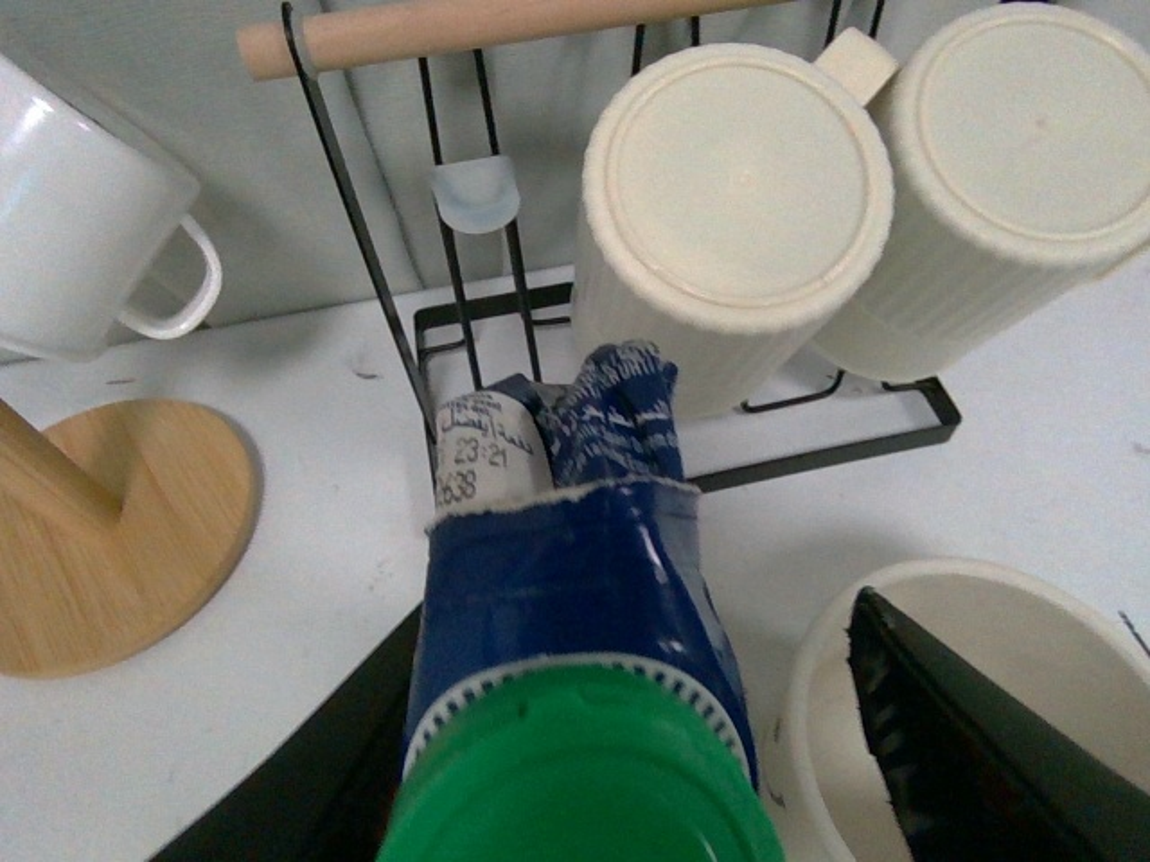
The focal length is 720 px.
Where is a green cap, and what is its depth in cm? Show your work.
Pixel: (581, 764)
Edges: (415, 764), (739, 764)
Size in pixels = 739 - 415 = 324 px
Physical size ≈ 2.4 cm
Depth = focal length × physical size / size in pixels = 720 × 2.4 / 324 = 5.3 cm
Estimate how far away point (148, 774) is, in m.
0.248
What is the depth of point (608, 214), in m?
0.166
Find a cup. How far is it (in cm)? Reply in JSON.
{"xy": [737, 214], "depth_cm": 16.6}
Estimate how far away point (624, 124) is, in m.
0.168
